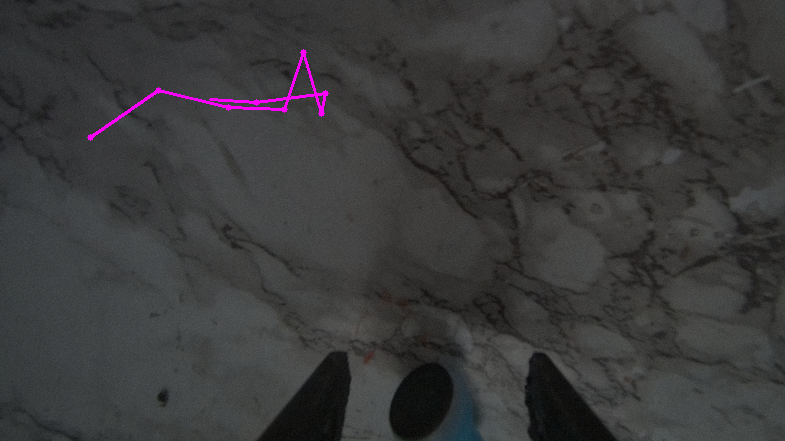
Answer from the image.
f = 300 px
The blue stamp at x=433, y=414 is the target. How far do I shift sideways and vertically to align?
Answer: 0.0cm to the right, then 1.4cm down
